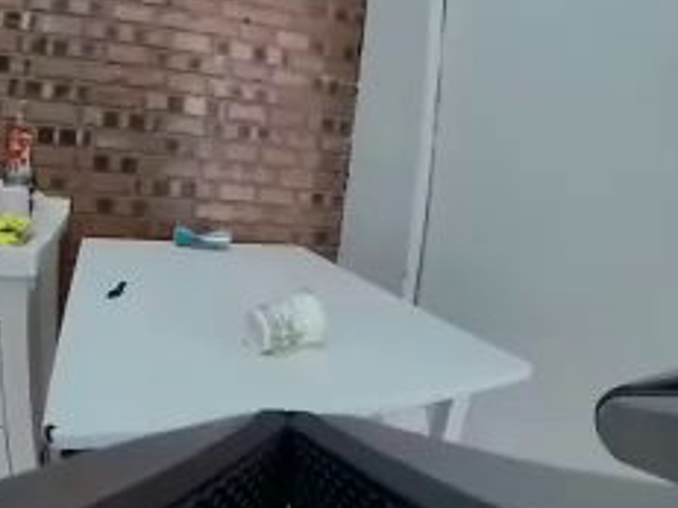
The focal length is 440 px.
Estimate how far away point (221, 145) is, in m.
1.276
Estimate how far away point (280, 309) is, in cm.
53.7
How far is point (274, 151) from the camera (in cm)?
133.3
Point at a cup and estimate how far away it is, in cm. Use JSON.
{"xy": [289, 324], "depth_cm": 53.3}
